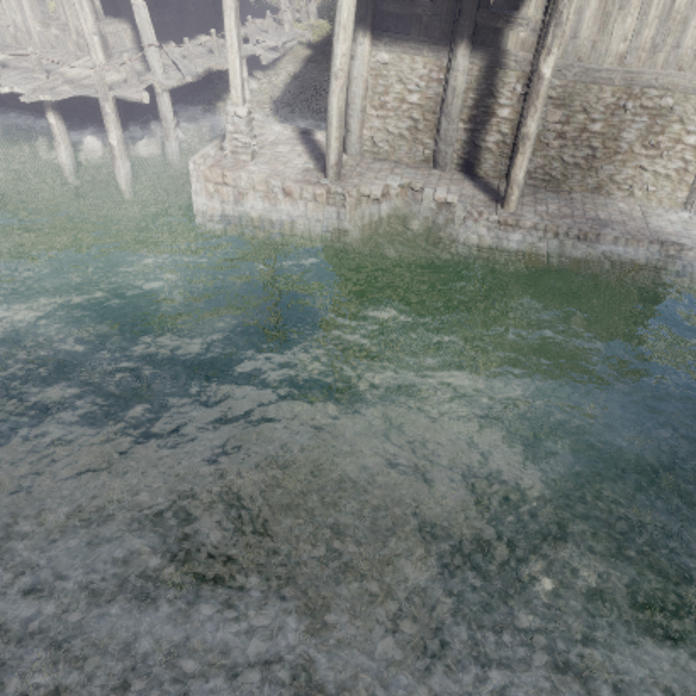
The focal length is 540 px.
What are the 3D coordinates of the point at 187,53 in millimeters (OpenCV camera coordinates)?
(-4981, -9167, 19270)

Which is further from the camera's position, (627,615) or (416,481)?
(416,481)

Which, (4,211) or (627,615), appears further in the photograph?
(4,211)

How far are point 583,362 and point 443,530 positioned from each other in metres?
5.59

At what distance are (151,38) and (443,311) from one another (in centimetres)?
1235

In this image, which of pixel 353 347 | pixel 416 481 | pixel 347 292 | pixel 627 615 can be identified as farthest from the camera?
pixel 347 292

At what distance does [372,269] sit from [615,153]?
24.5ft

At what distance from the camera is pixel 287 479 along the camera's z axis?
27.8ft

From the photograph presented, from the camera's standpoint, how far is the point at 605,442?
9314 millimetres

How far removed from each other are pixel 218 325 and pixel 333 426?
4007 millimetres

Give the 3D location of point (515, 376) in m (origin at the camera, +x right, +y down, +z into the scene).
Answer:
(3.44, 0.61, 10.85)

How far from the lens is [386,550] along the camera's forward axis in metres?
7.30

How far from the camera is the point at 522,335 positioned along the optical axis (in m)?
12.0

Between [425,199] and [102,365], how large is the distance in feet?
29.9

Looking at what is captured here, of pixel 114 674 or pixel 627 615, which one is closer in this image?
pixel 114 674

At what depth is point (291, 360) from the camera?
432 inches

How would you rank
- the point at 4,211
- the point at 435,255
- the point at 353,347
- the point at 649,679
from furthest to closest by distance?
the point at 4,211 > the point at 435,255 > the point at 353,347 > the point at 649,679

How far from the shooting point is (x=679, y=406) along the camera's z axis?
1003 centimetres

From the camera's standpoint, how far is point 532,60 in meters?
14.4

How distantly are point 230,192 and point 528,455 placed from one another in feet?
34.8

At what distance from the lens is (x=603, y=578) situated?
7.01 meters

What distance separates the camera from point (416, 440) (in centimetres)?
928

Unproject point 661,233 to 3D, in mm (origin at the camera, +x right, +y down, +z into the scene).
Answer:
(8119, -2883, 13960)
